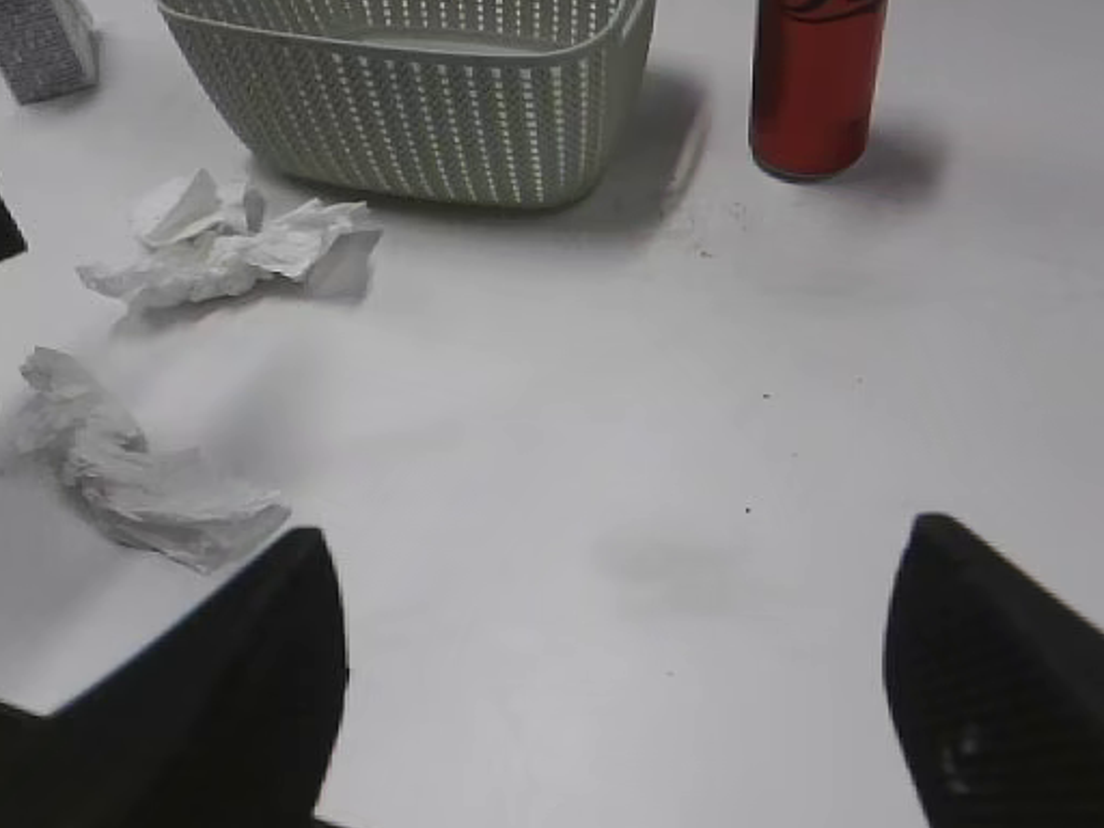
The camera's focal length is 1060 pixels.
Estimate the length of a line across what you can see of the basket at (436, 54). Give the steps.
Actual size ≈ 18.6 cm
Edges: (188, 59), (643, 59)
Apparent size = 643 - 188 = 455 px
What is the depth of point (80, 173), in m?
0.53
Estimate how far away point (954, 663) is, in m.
0.10
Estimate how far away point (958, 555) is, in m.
0.11
